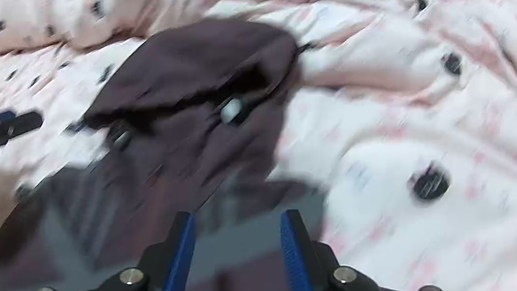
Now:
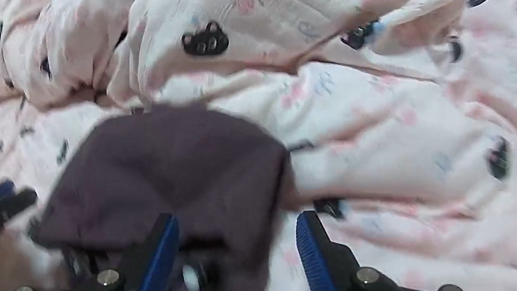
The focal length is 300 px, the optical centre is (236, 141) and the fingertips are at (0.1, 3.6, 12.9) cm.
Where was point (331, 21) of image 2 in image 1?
out of view
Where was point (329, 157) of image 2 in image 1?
[327, 51]
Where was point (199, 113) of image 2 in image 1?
[238, 21]
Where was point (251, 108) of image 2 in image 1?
[274, 21]
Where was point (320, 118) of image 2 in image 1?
[321, 28]
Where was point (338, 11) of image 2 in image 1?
out of view
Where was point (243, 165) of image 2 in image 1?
[271, 43]
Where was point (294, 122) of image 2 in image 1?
[304, 30]
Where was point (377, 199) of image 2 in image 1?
[360, 83]
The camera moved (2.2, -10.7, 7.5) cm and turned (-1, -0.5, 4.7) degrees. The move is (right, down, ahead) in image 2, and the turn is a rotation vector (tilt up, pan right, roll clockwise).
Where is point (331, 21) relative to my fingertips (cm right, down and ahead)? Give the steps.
In image 1: out of view, so can't triangulate
Depth by eye ≈ 19.1 cm
Right of the camera ≈ 6.7 cm
Down from the camera ≈ -8.4 cm
From the fingertips = (right, down, depth) − fingertips = (6.7, -8.4, 19.1) − (0.1, 3.6, 12.9) = (6.6, -12.0, 6.2) cm
Between the fingers? no
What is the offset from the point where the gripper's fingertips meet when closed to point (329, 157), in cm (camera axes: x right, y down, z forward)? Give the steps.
In image 1: (327, 51)
Lens distortion: too large to triangulate
Depth by eye ≈ 18.8 cm
Right of the camera ≈ 6.1 cm
Down from the camera ≈ 1.1 cm
From the fingertips = (right, down, depth) − fingertips = (6.1, 1.1, 18.8) − (0.1, 3.6, 12.9) = (6.0, -2.5, 5.9) cm
Between the fingers? no
